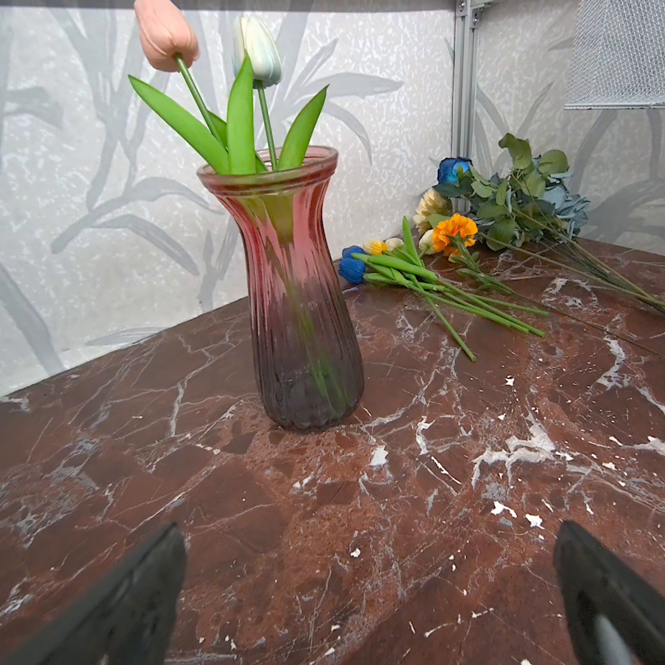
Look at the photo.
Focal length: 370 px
Prompt: Between the vase near (306, 347) and the pink tulip near (169, 37), which has the larger pixel column number, counting from the image's left edge: the vase near (306, 347) or the pink tulip near (169, 37)?
Options: the pink tulip | the vase
Response: the vase

Prompt: If this photo were flipped top-to-bottom, would the vase near (306, 347) appear to the right or left of the pink tulip near (169, 37)?
Options: left | right
Response: right

Prompt: If the gripper's shell got scuffed by the white tulip near (254, 40), which side, left or right in the camera's view, would the scuff least likely be on?
Options: left | right
Response: right

Prompt: Which gripper side, right or left, should face away from the white tulip near (254, 40) for a sideways push, as the camera sees it?
Options: left | right
Response: right

